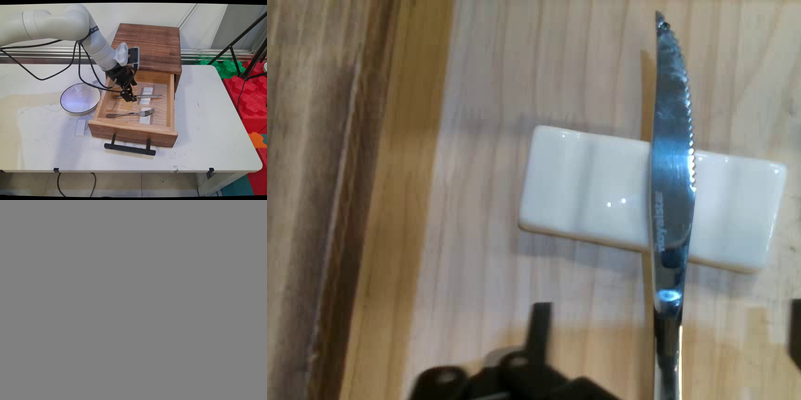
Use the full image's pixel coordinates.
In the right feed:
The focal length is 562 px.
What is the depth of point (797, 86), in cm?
24.7
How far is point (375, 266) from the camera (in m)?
0.267
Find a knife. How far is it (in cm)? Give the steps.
Position in the image: (669, 185)
Endpoints: (651, 210), (693, 211)
Apparent size = √((693 − 651)² + (211 − 210)²) = 42 px
True size ≈ 1.7 cm
Distance from the camera = focal length × true size / apparent size = 562 × 1.7 / 42 = 22.7 cm
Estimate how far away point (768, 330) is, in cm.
23.7
